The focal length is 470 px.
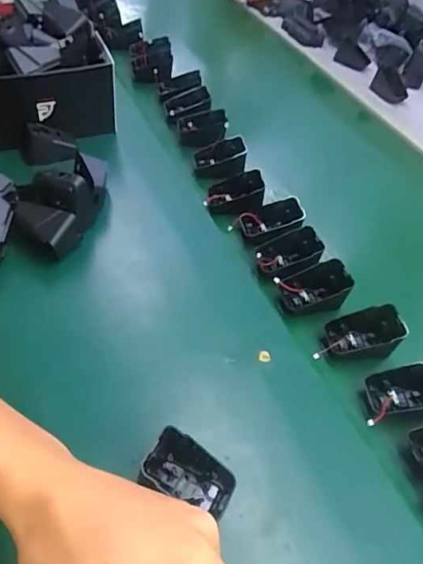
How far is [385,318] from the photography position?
0.466 m

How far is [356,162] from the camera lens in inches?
40.72

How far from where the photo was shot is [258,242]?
1.827ft

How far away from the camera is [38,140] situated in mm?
623

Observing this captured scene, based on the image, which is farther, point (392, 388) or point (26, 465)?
point (392, 388)

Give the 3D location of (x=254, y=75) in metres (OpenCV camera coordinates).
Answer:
(0.089, -0.447, 1.147)

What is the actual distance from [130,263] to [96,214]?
0.088 meters

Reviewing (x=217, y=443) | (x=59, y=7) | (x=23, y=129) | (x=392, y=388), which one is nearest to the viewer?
(x=217, y=443)

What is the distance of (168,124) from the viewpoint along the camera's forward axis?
0.759 meters

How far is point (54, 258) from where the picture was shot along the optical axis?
0.494 m

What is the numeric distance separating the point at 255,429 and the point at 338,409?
3.19 inches

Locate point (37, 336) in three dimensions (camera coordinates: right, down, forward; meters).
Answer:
(-0.173, 0.055, 0.454)

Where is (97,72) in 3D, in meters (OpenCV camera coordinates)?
(-0.147, -0.259, 0.635)

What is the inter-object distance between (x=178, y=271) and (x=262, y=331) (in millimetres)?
114

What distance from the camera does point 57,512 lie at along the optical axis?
0.177 meters

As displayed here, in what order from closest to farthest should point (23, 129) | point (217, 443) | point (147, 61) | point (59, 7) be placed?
1. point (217, 443)
2. point (23, 129)
3. point (59, 7)
4. point (147, 61)

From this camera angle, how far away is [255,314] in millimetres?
487

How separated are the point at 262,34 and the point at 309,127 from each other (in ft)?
0.881

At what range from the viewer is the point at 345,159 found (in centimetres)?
104.3

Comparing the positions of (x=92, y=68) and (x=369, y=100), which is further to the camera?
(x=369, y=100)

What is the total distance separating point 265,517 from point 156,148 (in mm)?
537

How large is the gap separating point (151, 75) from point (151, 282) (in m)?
0.469

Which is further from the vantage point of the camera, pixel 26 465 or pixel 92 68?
pixel 92 68
